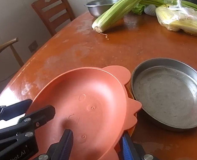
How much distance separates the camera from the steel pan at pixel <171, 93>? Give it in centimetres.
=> 18.1 cm
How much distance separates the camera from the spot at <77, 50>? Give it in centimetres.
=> 31.7 cm
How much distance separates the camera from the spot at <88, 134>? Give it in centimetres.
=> 13.3 cm
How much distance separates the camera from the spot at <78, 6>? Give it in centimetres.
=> 111.6 cm
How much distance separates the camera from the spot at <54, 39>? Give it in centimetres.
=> 40.7 cm
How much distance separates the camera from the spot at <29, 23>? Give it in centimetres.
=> 100.8 cm
